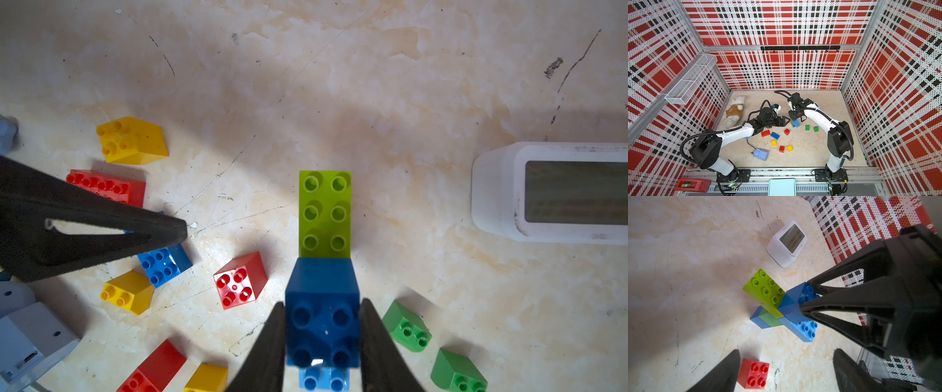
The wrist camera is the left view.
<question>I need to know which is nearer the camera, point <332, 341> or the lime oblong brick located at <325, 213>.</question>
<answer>point <332, 341></answer>
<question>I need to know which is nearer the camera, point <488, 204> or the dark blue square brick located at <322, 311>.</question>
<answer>dark blue square brick located at <322, 311></answer>
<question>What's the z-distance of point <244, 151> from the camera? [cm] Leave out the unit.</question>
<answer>23.0</answer>
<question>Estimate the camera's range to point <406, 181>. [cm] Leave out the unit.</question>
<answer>22.2</answer>
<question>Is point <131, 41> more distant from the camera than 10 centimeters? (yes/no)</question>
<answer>Yes</answer>
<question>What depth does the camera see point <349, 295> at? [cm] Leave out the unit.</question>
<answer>9.0</answer>
